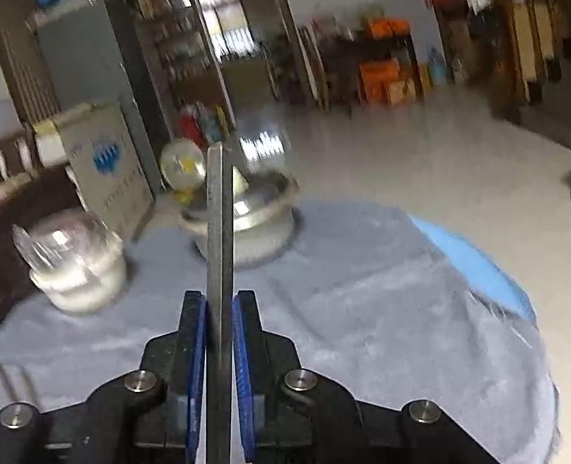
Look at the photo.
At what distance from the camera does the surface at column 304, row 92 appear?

The depth is 467.0 cm.

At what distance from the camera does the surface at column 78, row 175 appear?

The depth is 175.7 cm.

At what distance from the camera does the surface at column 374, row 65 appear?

The depth is 401.4 cm.

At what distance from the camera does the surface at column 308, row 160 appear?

The depth is 299.6 cm.

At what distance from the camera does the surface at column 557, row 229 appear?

The depth is 145.7 cm.

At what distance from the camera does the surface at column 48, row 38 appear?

The depth is 245.4 cm.

